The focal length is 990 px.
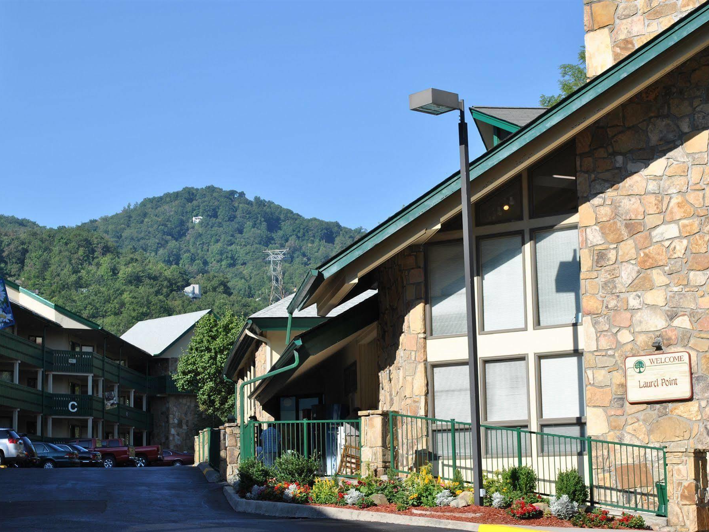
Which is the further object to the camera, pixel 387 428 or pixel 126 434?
pixel 126 434

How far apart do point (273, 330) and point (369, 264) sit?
33.1ft

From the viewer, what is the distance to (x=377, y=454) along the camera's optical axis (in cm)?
1673

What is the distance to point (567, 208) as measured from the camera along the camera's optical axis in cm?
1698

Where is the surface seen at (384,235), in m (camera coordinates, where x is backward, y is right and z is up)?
(-17.28, 0.53, 0.54)

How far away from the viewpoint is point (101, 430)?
2618 inches

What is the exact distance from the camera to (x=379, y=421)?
1673 centimetres

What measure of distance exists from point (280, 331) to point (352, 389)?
507 centimetres

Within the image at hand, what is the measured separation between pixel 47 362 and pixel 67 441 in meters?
6.81

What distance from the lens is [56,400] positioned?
6106 cm

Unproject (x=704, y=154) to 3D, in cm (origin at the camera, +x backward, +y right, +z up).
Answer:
(-1562, 551, 175)

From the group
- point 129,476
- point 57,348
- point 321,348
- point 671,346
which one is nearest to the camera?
point 671,346

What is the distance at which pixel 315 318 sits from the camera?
1026 inches

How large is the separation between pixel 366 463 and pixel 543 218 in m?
5.20

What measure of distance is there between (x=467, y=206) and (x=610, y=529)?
5082 mm

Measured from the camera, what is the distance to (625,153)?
643 inches

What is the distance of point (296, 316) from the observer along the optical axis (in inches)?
1038

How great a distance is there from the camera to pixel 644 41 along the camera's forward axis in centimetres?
1732

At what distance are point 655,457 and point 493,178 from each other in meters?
5.19

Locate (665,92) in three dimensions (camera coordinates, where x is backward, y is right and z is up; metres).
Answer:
(-16.10, 5.05, 2.83)

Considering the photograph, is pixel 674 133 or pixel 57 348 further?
pixel 57 348

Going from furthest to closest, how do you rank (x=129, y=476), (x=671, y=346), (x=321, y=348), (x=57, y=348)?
(x=57, y=348) → (x=129, y=476) → (x=321, y=348) → (x=671, y=346)

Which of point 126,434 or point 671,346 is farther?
point 126,434
